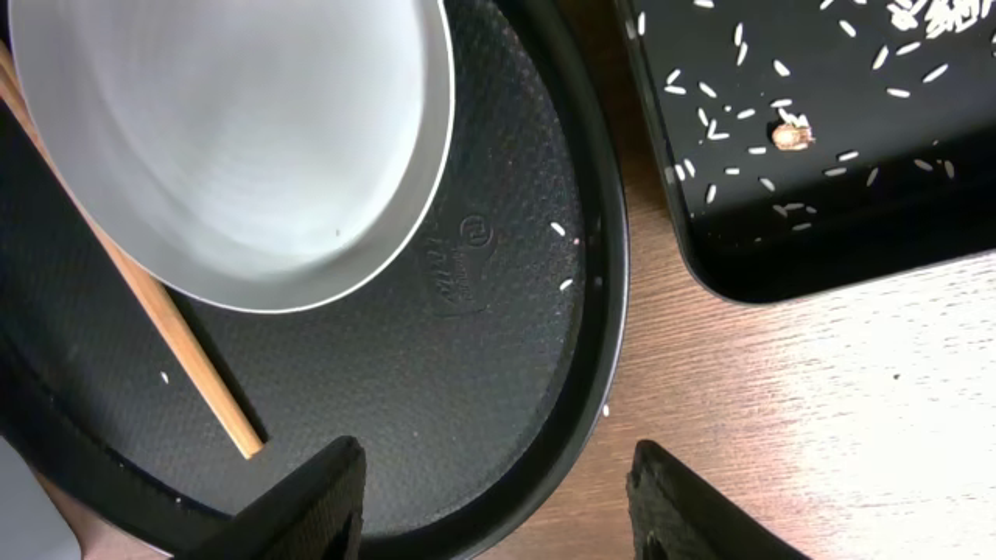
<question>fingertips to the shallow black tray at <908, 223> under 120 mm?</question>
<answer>No.</answer>
